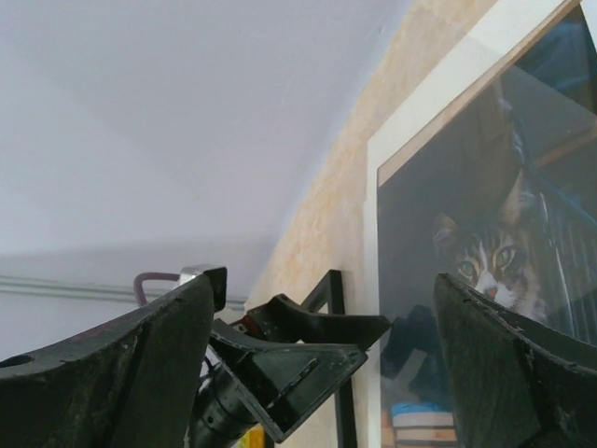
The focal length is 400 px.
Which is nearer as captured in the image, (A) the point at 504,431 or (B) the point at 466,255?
(A) the point at 504,431

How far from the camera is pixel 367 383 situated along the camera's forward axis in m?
0.390

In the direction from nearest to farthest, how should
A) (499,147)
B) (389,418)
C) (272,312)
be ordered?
(499,147) < (389,418) < (272,312)

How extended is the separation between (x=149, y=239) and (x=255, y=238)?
0.723 ft

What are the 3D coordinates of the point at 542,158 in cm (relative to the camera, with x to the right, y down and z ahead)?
(14.5, -3.9, 22.7)

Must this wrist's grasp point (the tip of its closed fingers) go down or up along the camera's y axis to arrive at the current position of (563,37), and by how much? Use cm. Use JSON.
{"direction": "up", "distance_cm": 13.2}

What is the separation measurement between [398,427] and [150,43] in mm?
502

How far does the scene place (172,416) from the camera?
11.0 centimetres

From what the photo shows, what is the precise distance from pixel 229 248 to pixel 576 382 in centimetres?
87.8

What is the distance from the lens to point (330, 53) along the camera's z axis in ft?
1.664

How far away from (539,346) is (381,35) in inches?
18.86

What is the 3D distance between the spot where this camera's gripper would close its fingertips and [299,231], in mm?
563

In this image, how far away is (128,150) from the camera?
2.170ft

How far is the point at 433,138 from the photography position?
1.125 ft

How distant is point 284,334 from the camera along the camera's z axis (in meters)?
0.385

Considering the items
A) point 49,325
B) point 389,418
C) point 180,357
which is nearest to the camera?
point 180,357

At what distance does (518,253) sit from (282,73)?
405mm

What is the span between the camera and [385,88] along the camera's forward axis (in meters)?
0.455

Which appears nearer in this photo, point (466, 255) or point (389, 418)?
point (466, 255)

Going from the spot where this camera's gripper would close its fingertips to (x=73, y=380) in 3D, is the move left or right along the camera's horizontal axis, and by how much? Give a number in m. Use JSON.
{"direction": "left", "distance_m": 0.047}

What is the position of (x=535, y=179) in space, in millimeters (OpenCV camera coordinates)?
(142, -27, 229)

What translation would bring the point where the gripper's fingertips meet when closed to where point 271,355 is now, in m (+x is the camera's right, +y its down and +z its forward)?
(-0.028, 0.072, 0.141)

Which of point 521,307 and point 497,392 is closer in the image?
point 497,392

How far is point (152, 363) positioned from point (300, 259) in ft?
1.899

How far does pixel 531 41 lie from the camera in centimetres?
24.9

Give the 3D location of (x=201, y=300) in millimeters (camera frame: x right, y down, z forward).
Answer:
(-31, 25, 135)

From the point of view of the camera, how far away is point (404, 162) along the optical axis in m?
0.388
